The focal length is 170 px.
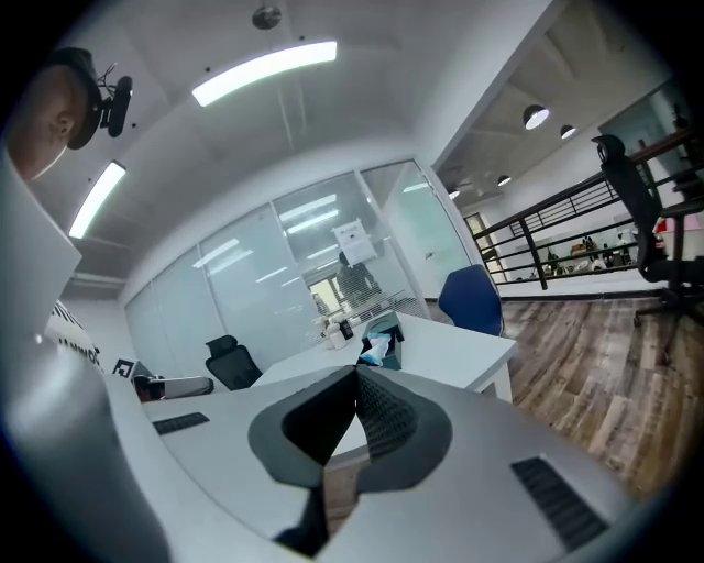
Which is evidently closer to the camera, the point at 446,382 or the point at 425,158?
the point at 446,382

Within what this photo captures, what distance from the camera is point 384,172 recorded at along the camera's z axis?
1.987 m

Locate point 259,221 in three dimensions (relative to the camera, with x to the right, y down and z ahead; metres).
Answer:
(-1.118, -0.708, 1.716)

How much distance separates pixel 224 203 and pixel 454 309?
2683 millimetres

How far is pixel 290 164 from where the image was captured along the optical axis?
180.1 cm

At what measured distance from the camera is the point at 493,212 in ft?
13.258

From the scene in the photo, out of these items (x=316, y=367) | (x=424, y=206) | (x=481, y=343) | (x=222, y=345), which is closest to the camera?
(x=481, y=343)

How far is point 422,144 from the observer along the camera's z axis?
1927 mm

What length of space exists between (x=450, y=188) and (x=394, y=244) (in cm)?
351.3

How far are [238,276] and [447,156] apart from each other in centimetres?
314.1

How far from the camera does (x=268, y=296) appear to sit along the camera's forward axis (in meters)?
1.668

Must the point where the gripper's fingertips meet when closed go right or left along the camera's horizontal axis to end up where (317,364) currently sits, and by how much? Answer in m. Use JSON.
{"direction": "left", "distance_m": 0.179}

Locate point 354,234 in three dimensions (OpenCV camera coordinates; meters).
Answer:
(-0.009, -0.531, 1.809)

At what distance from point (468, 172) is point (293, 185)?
454.4cm

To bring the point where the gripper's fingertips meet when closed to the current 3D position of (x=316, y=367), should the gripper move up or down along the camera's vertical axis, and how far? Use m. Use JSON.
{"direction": "down", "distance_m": 0.345}

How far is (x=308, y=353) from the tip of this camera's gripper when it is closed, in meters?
1.051

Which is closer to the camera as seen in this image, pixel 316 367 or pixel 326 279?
pixel 316 367

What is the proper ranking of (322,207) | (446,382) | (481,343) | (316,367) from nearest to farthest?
(446,382) → (481,343) → (316,367) → (322,207)

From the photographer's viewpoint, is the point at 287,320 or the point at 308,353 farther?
the point at 287,320

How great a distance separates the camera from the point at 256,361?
1.595 m

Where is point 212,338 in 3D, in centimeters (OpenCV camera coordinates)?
(-167.3, 65.1, 155.5)

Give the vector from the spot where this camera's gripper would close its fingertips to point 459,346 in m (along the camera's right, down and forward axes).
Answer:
(0.276, 0.114, 0.271)

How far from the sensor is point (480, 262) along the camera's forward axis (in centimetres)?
187.0

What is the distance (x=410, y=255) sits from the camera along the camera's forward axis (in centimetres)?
190.5

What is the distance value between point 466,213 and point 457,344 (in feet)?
19.825

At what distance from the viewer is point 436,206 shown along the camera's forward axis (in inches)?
79.16

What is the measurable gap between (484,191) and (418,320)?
506.8 cm
